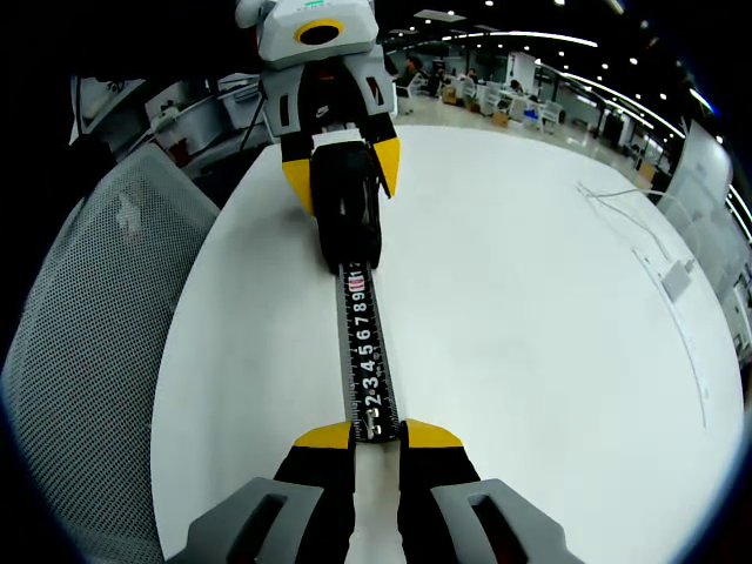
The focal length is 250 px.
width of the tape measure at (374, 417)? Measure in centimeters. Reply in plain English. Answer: To grasp the tape measure at (374, 417), the gripper must open about 2.4cm.
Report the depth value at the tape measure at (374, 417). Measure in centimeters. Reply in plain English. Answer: Looking through the camera, the tape measure at (374, 417) is about 11.6cm away.
